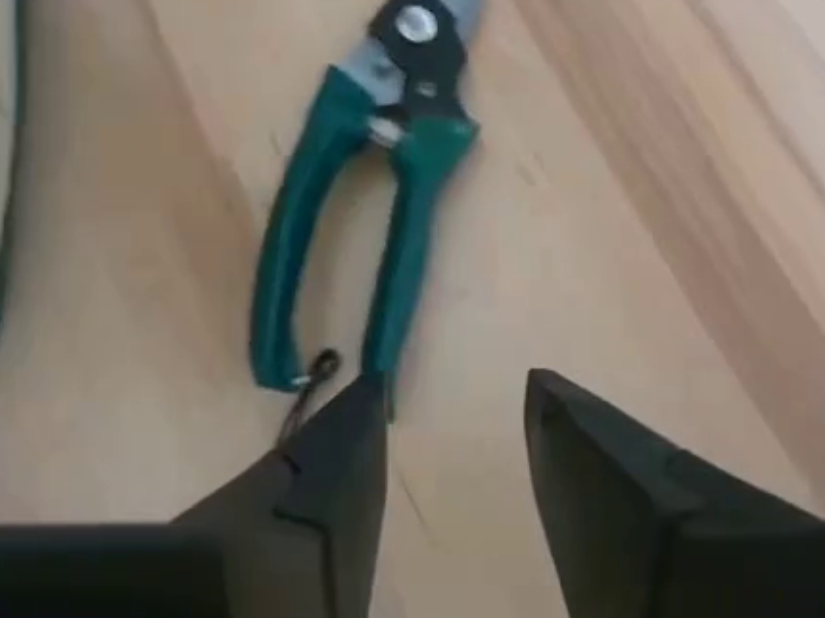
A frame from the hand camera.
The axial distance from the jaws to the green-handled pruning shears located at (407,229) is 0.084 metres.
